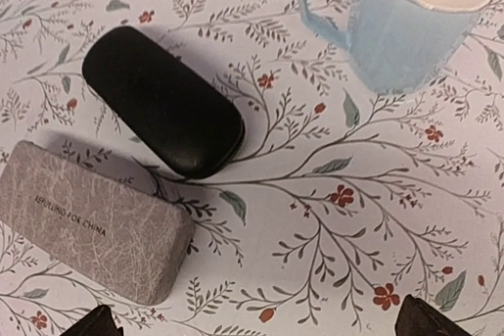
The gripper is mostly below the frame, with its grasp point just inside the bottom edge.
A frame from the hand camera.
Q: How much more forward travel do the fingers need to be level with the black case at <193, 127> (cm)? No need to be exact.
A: about 14 centimeters
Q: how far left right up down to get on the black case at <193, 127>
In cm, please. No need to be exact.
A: 4 centimeters to the left, 1 centimeter up
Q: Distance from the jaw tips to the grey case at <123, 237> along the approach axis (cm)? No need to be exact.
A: about 9 centimeters
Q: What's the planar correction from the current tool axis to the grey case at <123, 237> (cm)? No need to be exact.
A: 8 centimeters to the left, 4 centimeters down
